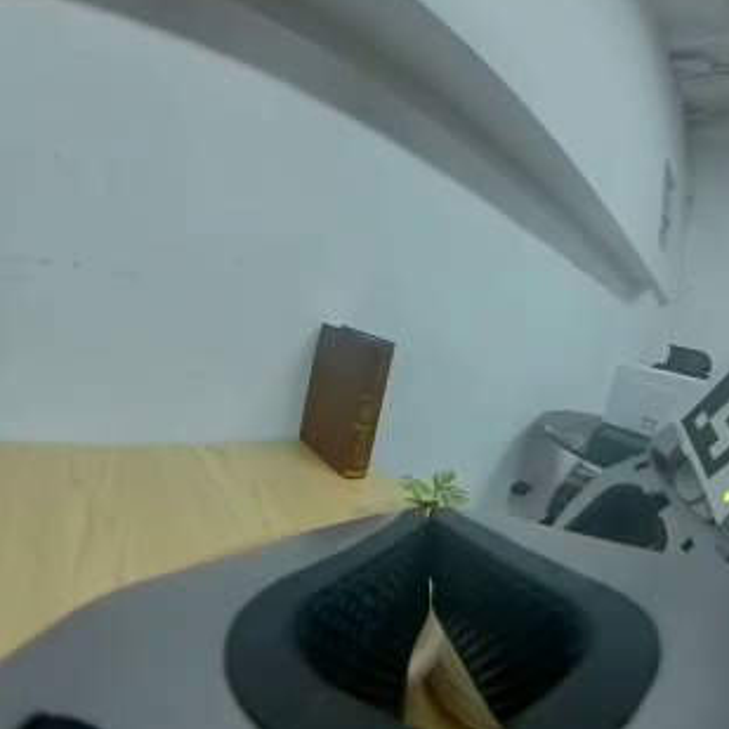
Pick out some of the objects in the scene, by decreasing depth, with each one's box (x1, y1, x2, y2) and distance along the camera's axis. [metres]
white box: [604, 363, 710, 436], 0.952 m
brown book: [300, 323, 394, 479], 0.545 m
green plant: [401, 472, 469, 514], 0.432 m

